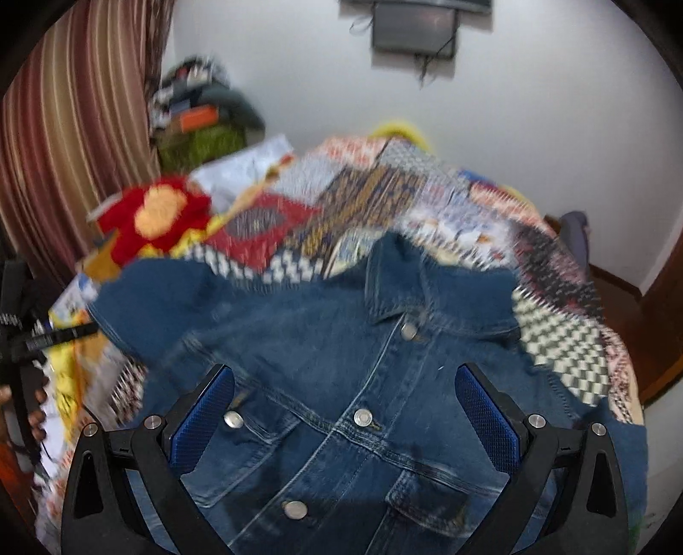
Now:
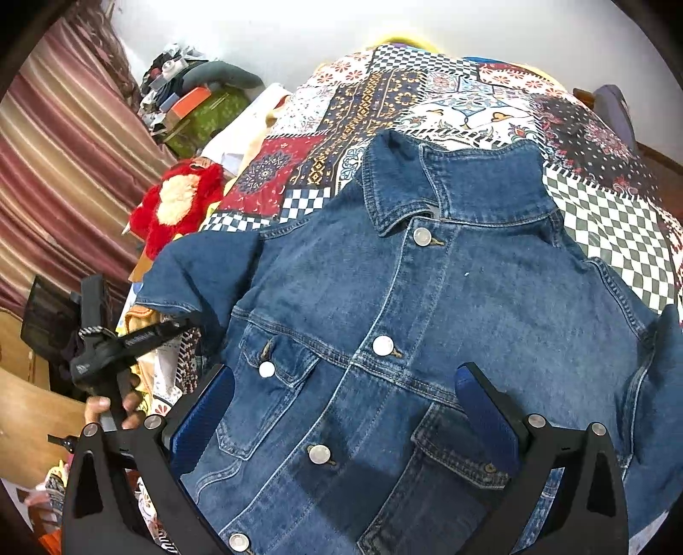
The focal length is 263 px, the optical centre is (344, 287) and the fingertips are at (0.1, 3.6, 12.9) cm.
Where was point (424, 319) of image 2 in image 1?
[401, 400]
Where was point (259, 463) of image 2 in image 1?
[225, 513]
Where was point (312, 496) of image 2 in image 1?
[290, 550]
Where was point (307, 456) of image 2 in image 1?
[282, 510]
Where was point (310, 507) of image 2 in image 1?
out of view
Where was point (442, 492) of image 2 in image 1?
[415, 544]
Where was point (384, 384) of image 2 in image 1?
[363, 451]
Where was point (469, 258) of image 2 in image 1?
[445, 355]
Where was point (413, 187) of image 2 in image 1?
[408, 288]
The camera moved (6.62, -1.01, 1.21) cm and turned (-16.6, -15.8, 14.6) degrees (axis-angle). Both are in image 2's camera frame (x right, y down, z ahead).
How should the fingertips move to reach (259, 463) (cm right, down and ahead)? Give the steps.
Match in image 1: (225, 513)
Lens distortion: large, but it has little effect on this depth
With the camera's turn undone = (225, 513) rotated by (16.6, 15.8, -14.6) degrees = (355, 407)
Shift in x = 355 - 259 = 96 px
Pixels from centre = 355 - 344 = 11 px
Depth = (focal length × move right - pixels from centre × move ahead) / shift = (263 × 6.62 - 11 × 1.21) / 96 = (1741.06 - 13.31) / 96 = 1727.75 / 96 = 18.0 cm
Right of the camera ≈ -7.2 cm
Down from the camera ≈ 15.1 cm
Offset = (right, down, depth) - fingertips = (-7.2, 15.1, 18.0) - (0.1, 3.6, 12.9) = (-7.3, 11.5, 5.1) cm
If I closed now, would that point be between the fingertips? no
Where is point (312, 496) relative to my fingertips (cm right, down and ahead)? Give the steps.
Match in image 1: (290, 550)
Lens distortion: too large to triangulate
Estimated depth ≈ 14.6 cm
Right of the camera ≈ -2.3 cm
Down from the camera ≈ 15.3 cm
Offset = (right, down, depth) - fingertips = (-2.3, 15.3, 14.6) - (0.1, 3.6, 12.9) = (-2.4, 11.7, 1.7) cm
If I closed now, would that point be between the fingertips? no
